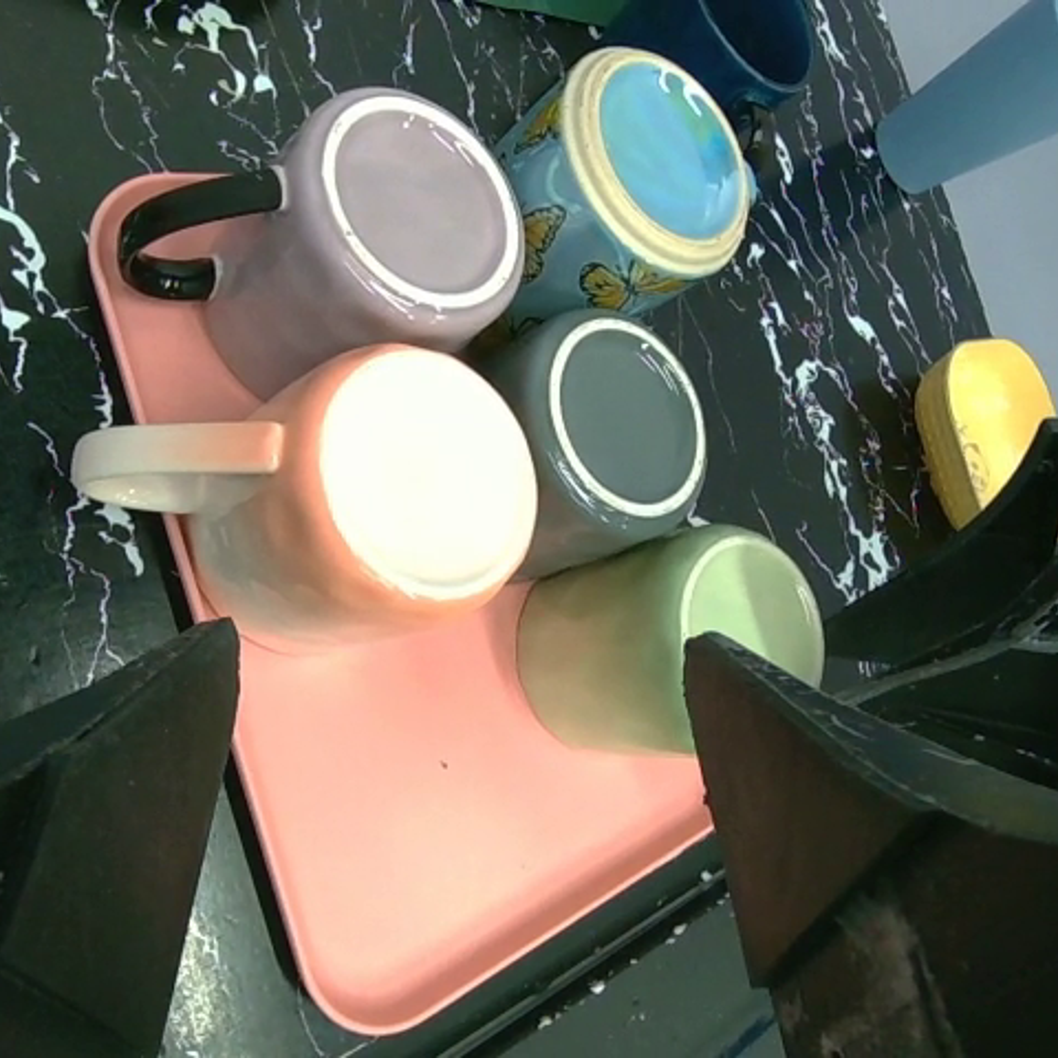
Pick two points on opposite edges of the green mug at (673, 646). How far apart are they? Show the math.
Real size ≈ 11.7 cm
Edges: (526, 698), (813, 597)
Size in the image = √((813 - 526)² + (698 - 597)²) = 304 px
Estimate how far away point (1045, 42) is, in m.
0.512
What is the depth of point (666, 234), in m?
0.279
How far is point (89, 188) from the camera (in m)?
0.298
